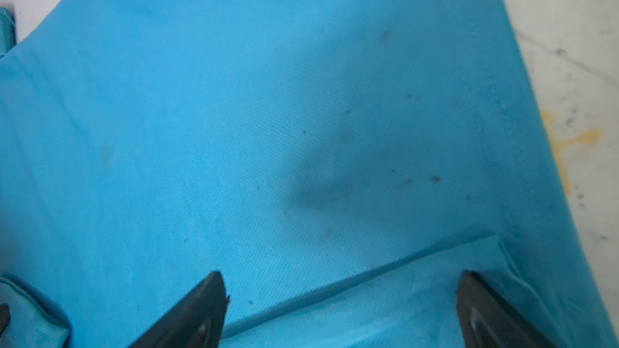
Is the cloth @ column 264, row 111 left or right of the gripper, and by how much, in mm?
left: 37
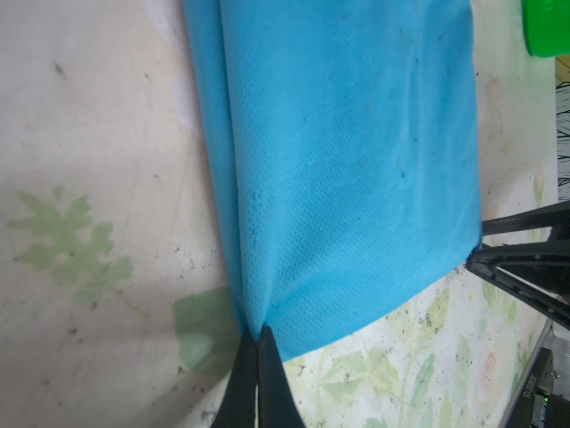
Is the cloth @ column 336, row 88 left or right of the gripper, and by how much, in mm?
right: 34
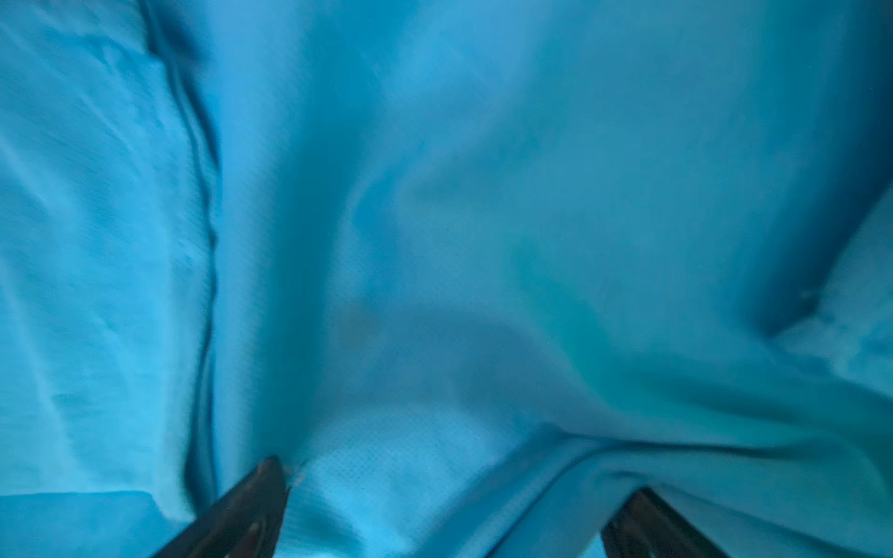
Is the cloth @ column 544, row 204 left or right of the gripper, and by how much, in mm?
right: 32
